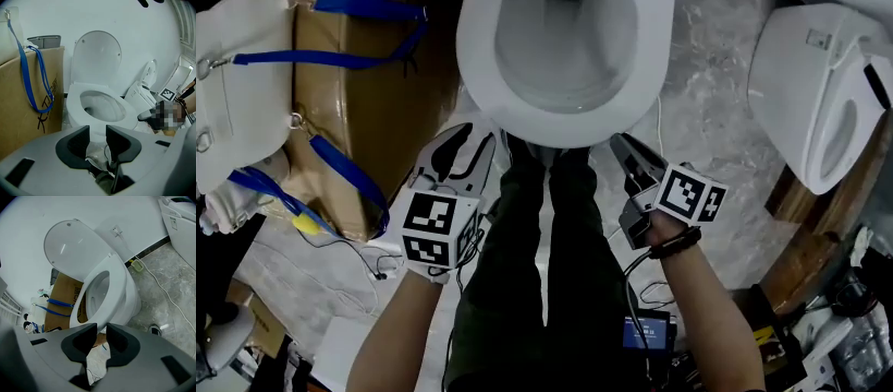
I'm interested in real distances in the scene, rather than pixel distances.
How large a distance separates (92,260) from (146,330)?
0.716 m

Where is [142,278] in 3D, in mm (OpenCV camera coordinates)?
(465, -161, 505)

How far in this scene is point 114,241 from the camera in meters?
0.416

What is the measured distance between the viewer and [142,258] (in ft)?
1.764

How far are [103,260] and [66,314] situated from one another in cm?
47.1

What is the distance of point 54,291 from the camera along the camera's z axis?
1.317 feet

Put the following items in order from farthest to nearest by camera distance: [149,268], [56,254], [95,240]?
[149,268]
[56,254]
[95,240]

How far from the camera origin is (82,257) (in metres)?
0.333

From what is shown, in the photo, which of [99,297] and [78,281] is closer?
[99,297]

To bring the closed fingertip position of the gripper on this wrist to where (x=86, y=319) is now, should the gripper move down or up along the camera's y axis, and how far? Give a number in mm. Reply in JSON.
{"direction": "down", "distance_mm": 178}

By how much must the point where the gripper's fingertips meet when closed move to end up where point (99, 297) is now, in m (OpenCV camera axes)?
(0.013, -0.019, 0.376)

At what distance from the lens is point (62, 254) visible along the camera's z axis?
301mm

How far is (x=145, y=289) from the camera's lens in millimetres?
462

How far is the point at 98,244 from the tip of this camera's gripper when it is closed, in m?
0.363

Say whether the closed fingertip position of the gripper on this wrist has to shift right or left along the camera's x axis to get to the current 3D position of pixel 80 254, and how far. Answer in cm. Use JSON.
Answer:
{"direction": "left", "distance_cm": 11.2}

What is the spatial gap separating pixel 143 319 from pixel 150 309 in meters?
0.117

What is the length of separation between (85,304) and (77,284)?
226 mm

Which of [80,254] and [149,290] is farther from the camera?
[149,290]

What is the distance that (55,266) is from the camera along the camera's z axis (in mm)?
371

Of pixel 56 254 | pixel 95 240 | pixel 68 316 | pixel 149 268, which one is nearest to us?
pixel 95 240

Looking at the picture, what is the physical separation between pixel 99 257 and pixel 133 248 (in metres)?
0.466

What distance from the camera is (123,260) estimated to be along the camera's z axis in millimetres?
598

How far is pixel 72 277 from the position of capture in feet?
1.519

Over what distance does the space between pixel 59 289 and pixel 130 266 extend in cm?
83.7

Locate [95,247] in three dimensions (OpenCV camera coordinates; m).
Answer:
(-0.015, -0.266, 0.276)

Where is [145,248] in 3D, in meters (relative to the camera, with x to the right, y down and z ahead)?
(0.532, -0.513, 0.431)
